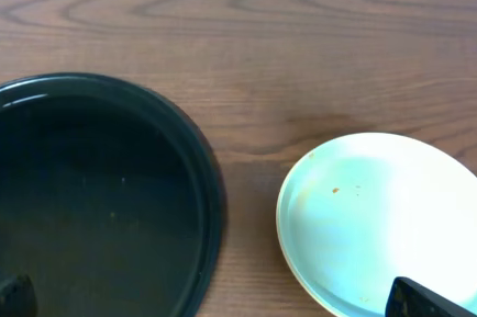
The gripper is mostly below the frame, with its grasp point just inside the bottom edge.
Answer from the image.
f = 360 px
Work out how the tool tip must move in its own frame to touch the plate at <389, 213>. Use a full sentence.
You'd move 16.8 centimetres to the right, 9.6 centimetres down and 21.6 centimetres forward.
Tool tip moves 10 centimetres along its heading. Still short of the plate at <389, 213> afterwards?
Yes
